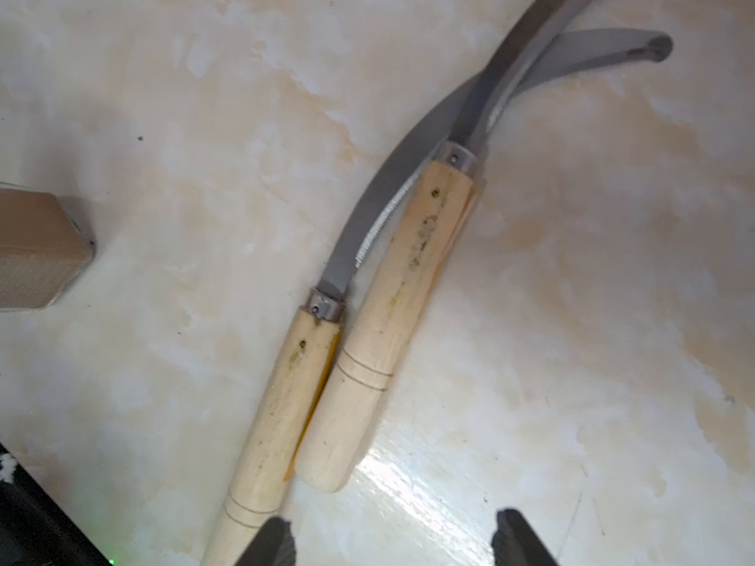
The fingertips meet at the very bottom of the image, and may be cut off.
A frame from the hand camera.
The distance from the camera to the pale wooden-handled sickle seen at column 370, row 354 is 17.6 cm.
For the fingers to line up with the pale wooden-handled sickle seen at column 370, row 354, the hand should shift 1.1 cm to the left.
